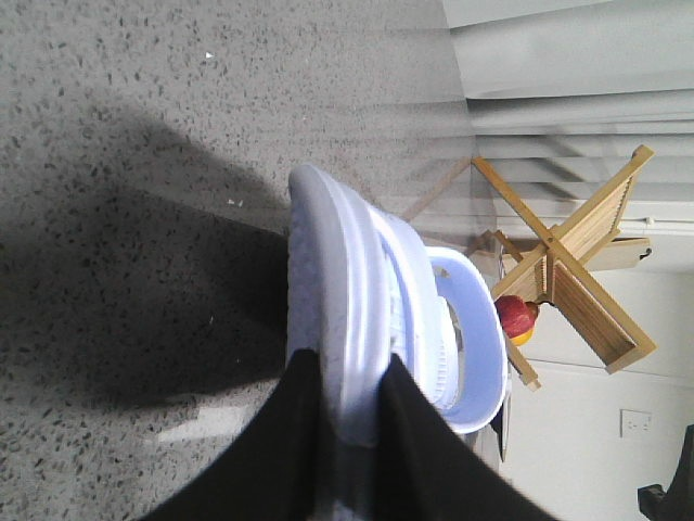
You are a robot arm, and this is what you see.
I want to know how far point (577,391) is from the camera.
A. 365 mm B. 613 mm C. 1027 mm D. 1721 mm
D.
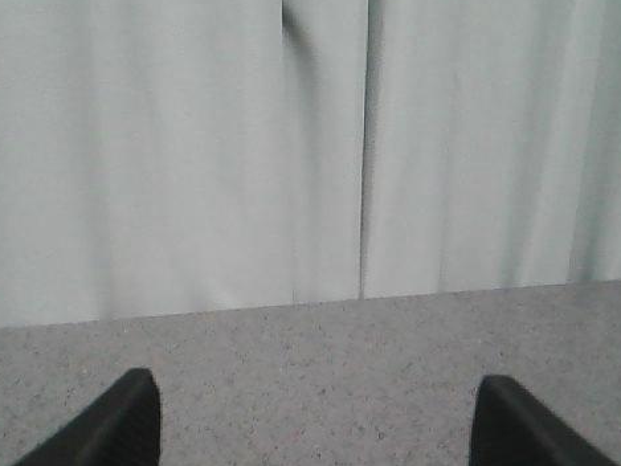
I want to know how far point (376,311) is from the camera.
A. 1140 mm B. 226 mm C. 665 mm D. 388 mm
C.
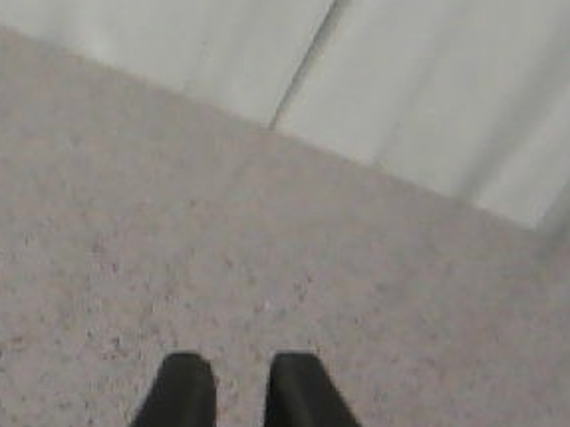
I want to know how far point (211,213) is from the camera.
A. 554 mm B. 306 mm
A.
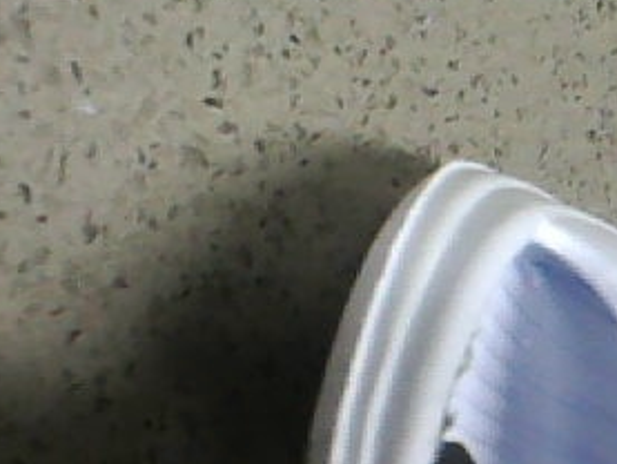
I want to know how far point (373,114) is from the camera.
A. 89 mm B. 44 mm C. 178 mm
C.
